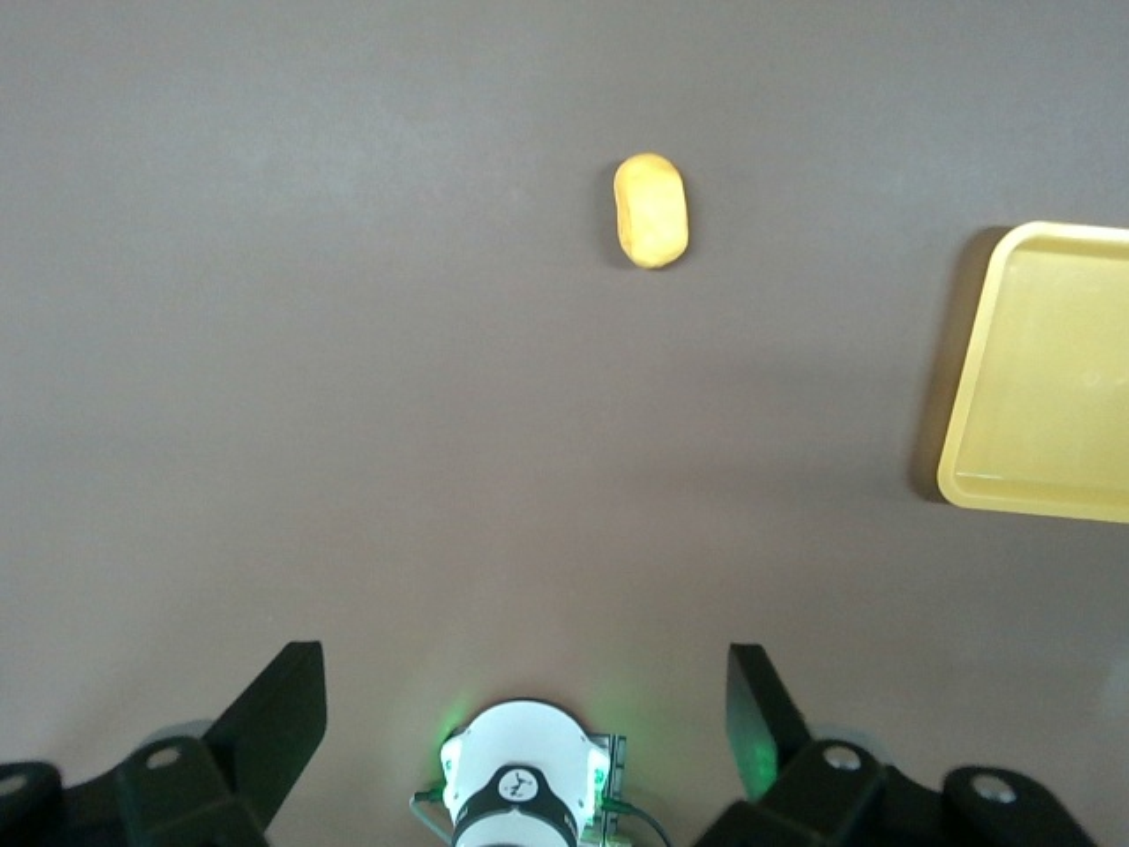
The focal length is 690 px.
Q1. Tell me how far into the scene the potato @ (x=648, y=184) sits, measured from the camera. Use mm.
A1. approx. 553 mm

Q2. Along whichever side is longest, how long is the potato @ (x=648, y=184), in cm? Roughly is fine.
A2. approx. 9 cm

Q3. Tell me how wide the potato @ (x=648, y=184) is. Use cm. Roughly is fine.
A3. approx. 5 cm

